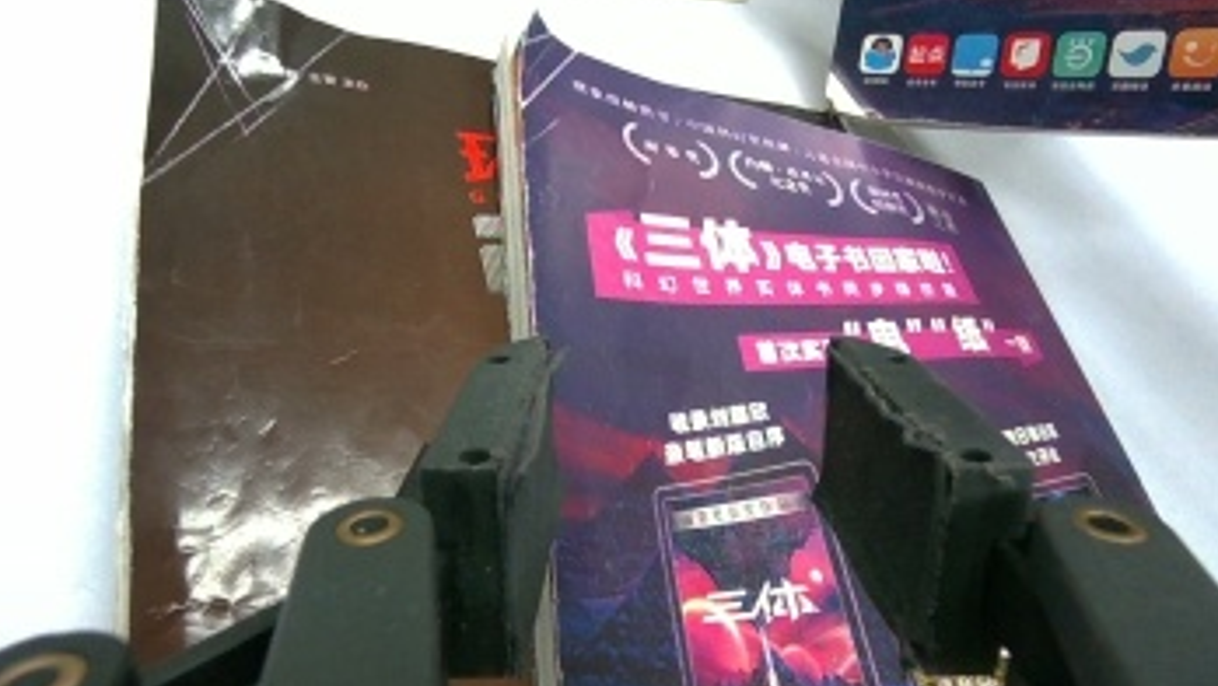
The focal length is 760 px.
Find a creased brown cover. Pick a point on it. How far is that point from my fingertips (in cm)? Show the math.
Where the fingertips would meet: pixel (693, 394), depth ≈ 11.4 cm
Creased brown cover: pixel (292, 344), depth ≈ 14.3 cm
Ahead = object depth − fingertip depth = 14.3 − 11.4 = 2.9 cm
Right of the fingertips ≈ -7.3 cm
Down from the fingertips ≈ -0.7 cm
Straight-line distance = √(ahead² + right² + down²) = √(2.9² + (-7.3)² + (-0.7)²) = 7.9 cm
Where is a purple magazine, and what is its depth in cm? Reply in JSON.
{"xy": [764, 274], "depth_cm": 19.6}
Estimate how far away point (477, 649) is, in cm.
7.5
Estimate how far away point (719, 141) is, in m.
0.22
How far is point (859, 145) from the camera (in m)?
0.25
